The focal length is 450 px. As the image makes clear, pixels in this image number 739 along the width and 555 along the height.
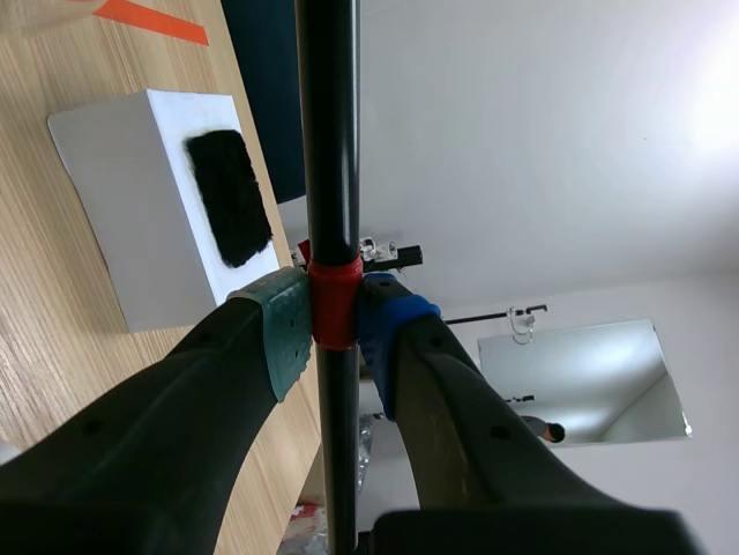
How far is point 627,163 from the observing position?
173.6 cm

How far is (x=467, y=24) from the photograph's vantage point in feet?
4.208

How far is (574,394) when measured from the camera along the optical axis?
2.418 metres

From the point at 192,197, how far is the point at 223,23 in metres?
0.348

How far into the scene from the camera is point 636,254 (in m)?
2.282

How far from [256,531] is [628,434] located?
7.665ft

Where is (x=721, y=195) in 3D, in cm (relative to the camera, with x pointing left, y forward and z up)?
(-147.4, 190.9, 33.8)

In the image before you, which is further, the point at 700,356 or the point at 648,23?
the point at 700,356

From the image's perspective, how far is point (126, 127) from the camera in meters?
0.279

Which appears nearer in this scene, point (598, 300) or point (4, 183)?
point (4, 183)

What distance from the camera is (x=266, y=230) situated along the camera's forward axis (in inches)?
14.52

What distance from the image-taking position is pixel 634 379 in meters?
2.354

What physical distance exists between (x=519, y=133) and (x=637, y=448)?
1652mm

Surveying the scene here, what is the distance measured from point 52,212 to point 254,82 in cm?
41.7

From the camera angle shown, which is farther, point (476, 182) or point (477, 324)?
point (477, 324)

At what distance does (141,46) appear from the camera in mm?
384

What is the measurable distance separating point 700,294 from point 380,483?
2.008 meters

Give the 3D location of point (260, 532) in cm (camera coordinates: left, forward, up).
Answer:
(12.1, 46.2, -26.6)

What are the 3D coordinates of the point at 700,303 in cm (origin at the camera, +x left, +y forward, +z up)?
(-173.6, 239.5, -15.3)

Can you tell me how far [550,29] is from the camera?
1.294 m

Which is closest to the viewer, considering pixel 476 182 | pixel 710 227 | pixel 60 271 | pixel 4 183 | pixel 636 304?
pixel 4 183

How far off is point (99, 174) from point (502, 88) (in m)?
1.407

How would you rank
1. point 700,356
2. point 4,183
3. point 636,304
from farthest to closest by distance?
point 636,304 → point 700,356 → point 4,183
